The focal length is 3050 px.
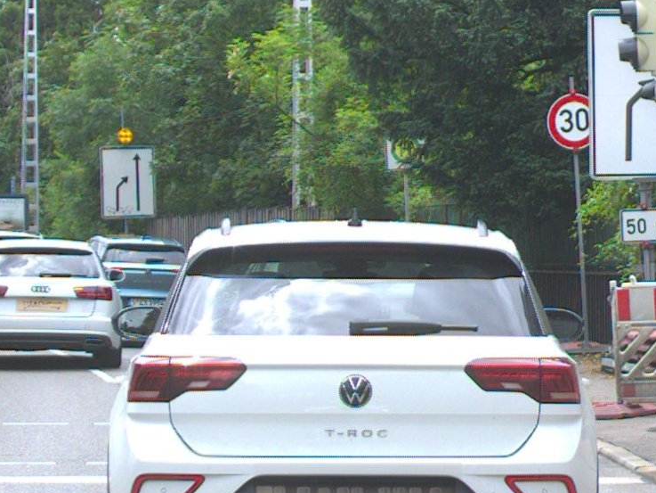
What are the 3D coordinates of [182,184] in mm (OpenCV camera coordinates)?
(-3310, -1406, 69831)

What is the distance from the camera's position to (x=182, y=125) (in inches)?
2576

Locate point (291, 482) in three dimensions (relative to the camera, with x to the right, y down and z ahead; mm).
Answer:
(-122, 774, 10102)

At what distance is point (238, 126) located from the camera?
230 ft

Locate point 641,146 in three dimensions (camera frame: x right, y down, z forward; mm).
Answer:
(2996, -949, 29071)

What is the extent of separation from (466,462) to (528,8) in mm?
24041

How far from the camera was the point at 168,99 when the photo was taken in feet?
230

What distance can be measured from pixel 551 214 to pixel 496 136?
3.20 m

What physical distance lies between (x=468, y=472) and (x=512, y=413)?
0.25 m

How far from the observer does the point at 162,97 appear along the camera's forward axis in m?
70.3

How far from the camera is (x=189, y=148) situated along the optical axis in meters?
69.7

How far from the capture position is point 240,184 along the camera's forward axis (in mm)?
66440

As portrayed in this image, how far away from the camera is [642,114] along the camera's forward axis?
2908cm

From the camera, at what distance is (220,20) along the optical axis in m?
70.2

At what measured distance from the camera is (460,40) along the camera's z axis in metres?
34.6
